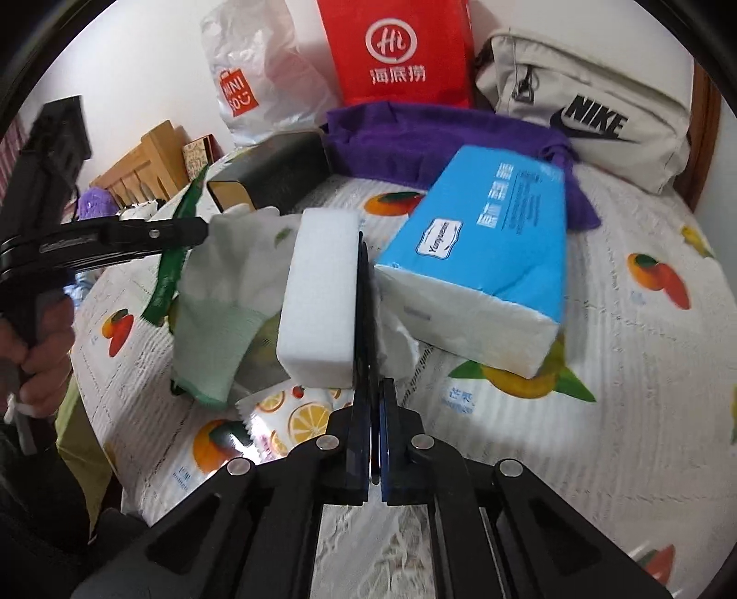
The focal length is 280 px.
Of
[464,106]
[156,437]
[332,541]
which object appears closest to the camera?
[332,541]

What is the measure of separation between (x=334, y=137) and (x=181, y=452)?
1.352ft

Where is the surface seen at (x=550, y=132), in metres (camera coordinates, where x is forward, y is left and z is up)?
(0.272, -0.239, 0.245)

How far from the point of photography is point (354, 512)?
4.39 inches

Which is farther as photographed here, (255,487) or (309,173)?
(309,173)

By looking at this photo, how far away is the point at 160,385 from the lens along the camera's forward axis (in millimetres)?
169

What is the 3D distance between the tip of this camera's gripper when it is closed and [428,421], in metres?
0.032

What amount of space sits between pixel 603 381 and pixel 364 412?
142mm

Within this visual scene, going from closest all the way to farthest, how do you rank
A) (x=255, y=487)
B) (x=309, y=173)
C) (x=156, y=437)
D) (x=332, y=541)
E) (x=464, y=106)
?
1. (x=255, y=487)
2. (x=332, y=541)
3. (x=156, y=437)
4. (x=309, y=173)
5. (x=464, y=106)

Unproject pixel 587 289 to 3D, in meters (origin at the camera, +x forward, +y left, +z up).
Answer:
(0.162, -0.154, 0.017)

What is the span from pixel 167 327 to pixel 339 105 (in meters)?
0.487

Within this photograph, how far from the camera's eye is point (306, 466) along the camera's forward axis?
6.7cm

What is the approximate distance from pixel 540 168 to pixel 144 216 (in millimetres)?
1430

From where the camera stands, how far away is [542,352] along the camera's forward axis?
11.4 centimetres

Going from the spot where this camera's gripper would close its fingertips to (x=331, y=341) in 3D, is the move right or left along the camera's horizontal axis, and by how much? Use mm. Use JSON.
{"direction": "left", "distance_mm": 18}

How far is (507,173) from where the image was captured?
15.4 centimetres

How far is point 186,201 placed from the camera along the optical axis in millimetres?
147

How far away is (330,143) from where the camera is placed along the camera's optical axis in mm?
277

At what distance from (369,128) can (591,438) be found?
48.6 centimetres

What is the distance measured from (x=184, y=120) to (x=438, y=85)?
2.876 ft

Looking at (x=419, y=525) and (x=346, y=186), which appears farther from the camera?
(x=346, y=186)

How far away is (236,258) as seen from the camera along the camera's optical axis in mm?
166

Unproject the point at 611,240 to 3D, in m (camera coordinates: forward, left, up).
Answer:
(0.186, -0.218, 0.067)

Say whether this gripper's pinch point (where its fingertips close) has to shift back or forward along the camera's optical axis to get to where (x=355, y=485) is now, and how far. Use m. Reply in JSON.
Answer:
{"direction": "back", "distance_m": 0.063}

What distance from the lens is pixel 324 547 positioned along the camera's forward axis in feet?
0.330

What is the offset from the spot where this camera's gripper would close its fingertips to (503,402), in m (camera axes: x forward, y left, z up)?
(0.003, -0.066, -0.010)

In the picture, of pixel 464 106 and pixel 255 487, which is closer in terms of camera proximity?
pixel 255 487
